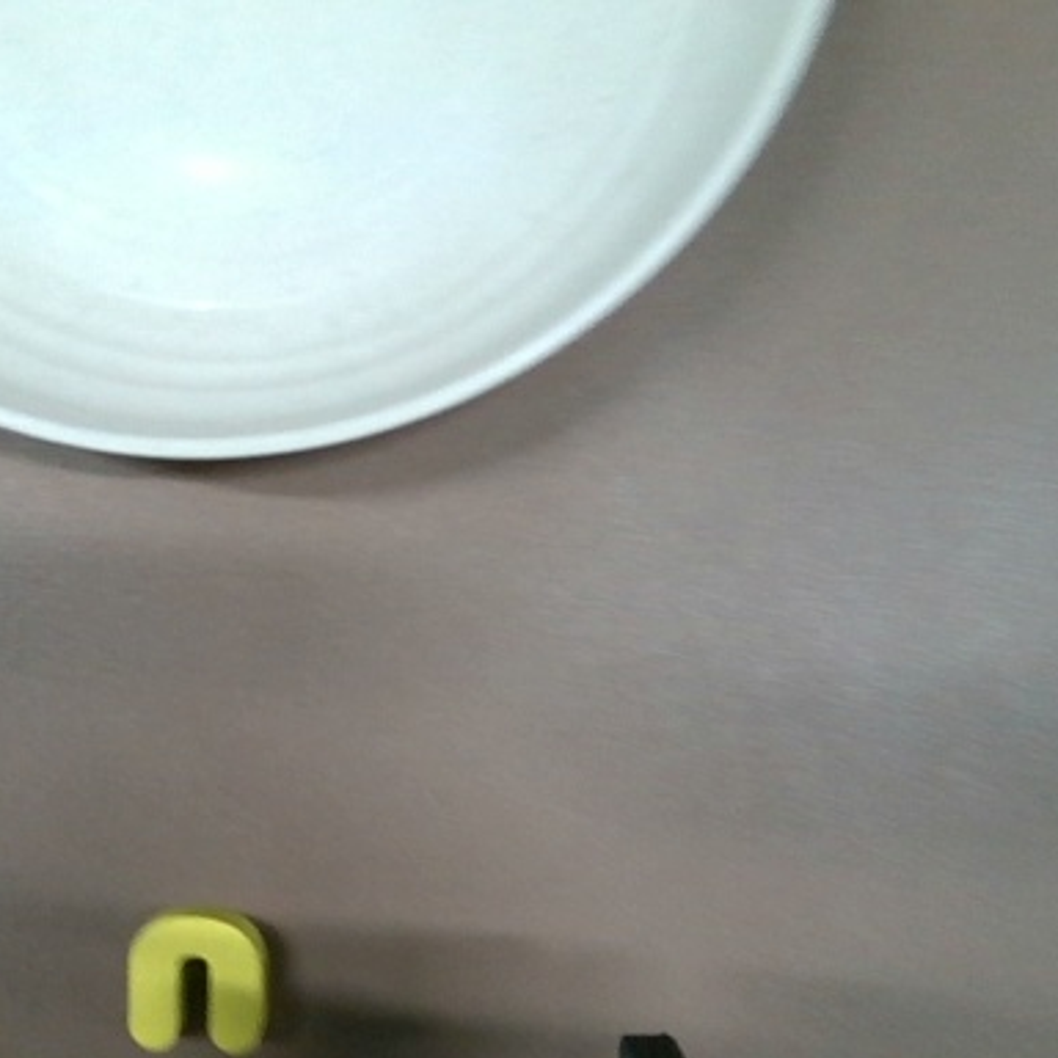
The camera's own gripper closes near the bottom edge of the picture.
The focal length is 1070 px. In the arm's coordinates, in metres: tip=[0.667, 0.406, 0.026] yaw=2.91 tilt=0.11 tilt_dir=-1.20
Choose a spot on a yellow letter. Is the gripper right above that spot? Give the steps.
Yellow letter: pixel (221, 938)
Going straight down, the gripper lands at: (328, 984)
Offset right in the picture ≈ -0.018 m
Offset up in the picture ≈ 0.011 m
Picture right, in the arm's axes = (cos(yaw), sin(yaw)) = (cos(2.91), sin(2.91)) = (-0.973, 0.230)
Picture up, in the arm's axes = (-sin(yaw), cos(yaw)) = (-0.230, -0.973)
Move = offset right × picture right + offset up × picture up = -0.018 × (-0.973, 0.230) + 0.011 × (-0.230, -0.973) = (0.015, -0.015) m
Target = tip + move = (0.667, 0.406) + (0.015, -0.015) = (0.682, 0.391) m
Length of the move = √(0.015² + (-0.015)²) = 0.021 m
Lined up (within 0.02 m)? 0.021 ≥ 0.02, so no
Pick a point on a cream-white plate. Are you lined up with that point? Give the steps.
Cream-white plate: pixel (136, 227)
Going straight down, the gripper lands at: (328, 984)
Offset right in the picture ≈ -0.031 m
Offset up in the picture ≈ 0.136 m
Picture right, in the arm's axes = (cos(yaw), sin(yaw)) = (cos(2.91), sin(2.91)) = (-0.973, 0.230)
Picture up, in the arm's axes = (-sin(yaw), cos(yaw)) = (-0.230, -0.973)
Move = offset right × picture right + offset up × picture up = -0.031 × (-0.973, 0.230) + 0.136 × (-0.230, -0.973) = (-0.001, -0.139) m
Target = tip + move = (0.667, 0.406) + (-0.001, -0.139) = (0.666, 0.267) m
Length of the move = √((-0.001)² + (-0.139)²) = 0.139 m
Lined up (within 0.02 m)? 0.139 ≥ 0.02, so no
